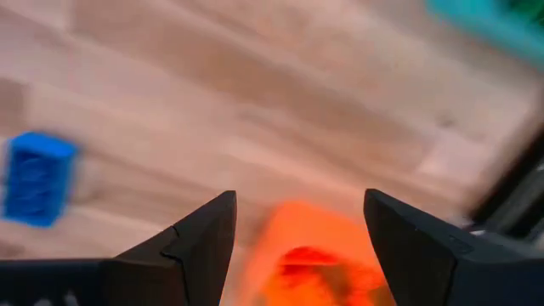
pointing at the orange bin at pixel (312, 268): required horizontal and vertical move
(1) 0.7 inches to the right / 4.4 inches down
(2) 0.7 inches to the right / 4.4 inches up
1
In the approach direction, what's the distance between the fingertips and the block at pixel (42, 154)?
(1) 3.1 inches
(2) 12.1 inches
(3) 6.1 inches
1
How far forward is the orange bin at pixel (312, 268), measured from the fingertips along where the gripper points?
(1) 3.3 inches
(2) 1.9 inches
1
Give me the side offset to the block at pixel (42, 154), measured from the fingertips.
(1) 6.7 inches to the left
(2) 6.7 inches to the right
1
